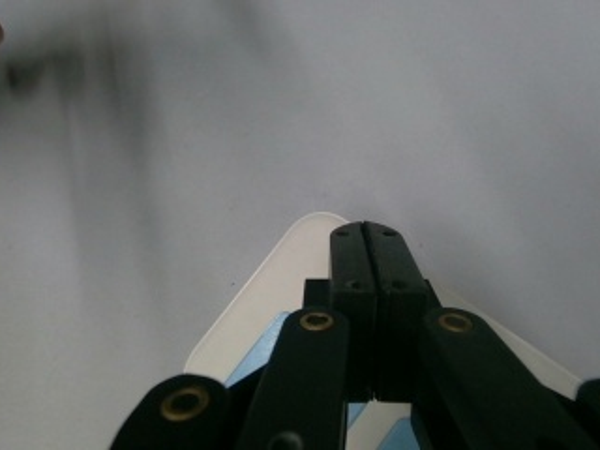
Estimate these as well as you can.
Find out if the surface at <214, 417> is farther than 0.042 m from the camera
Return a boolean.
True
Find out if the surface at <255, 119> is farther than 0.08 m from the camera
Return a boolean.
True
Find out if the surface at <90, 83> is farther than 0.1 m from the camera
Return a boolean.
True
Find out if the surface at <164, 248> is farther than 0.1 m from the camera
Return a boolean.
True
